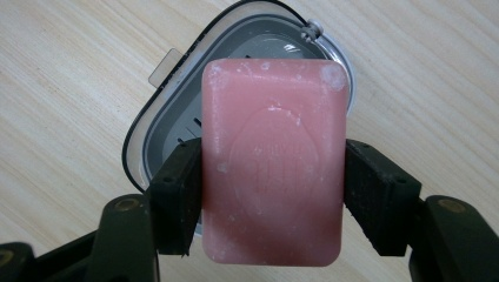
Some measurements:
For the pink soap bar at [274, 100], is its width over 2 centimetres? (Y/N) Y
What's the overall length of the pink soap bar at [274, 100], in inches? 2.7 inches
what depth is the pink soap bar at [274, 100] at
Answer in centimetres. 8.3 centimetres
